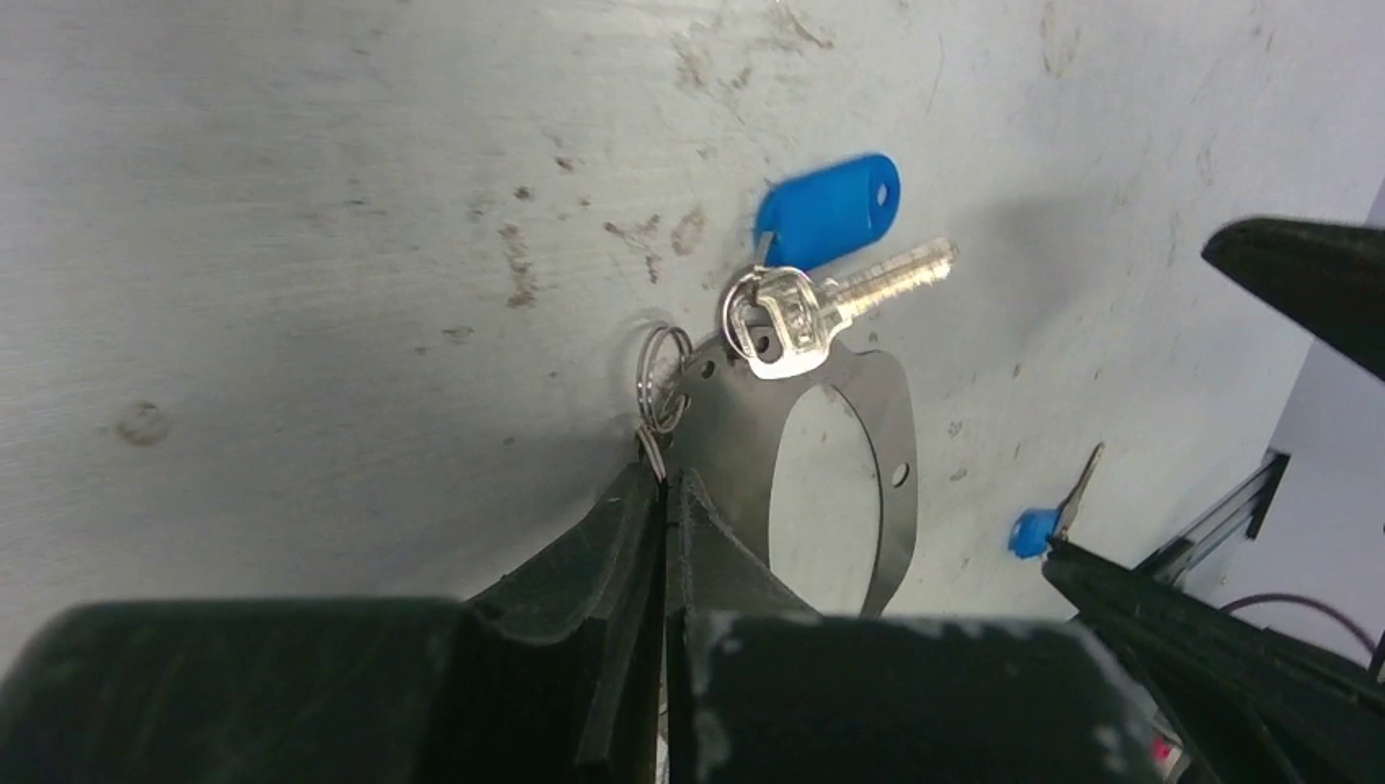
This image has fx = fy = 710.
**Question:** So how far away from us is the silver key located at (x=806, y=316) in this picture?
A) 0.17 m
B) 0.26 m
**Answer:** A

